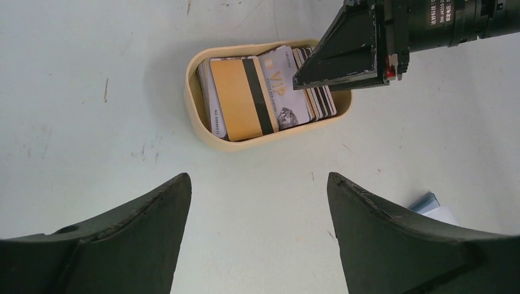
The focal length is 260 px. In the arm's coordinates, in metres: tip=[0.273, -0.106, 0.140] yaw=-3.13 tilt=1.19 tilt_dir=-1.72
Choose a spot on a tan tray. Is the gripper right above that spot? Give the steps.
Tan tray: pixel (194, 99)
Going straight down, the gripper lands at: (214, 199)
Offset right in the image ≈ -0.029 m
Offset up in the image ≈ 0.096 m
Image right, in the arm's axes = (cos(yaw), sin(yaw)) = (cos(-3.13), sin(-3.13)) = (-1.000, -0.012)
Image up, in the arm's axes = (-sin(yaw), cos(yaw)) = (0.012, -1.000)
Move = offset right × image right + offset up × image up = -0.029 × (-1.000, -0.012) + 0.096 × (0.012, -1.000) = (0.030, -0.096) m
Goal = tip + move = (0.273, -0.106) + (0.030, -0.096) = (0.303, -0.202) m
Distance to move = √(0.030² + (-0.096)²) = 0.101 m
Lined up (within 0.02 m)? 0.101 ≥ 0.02, so no
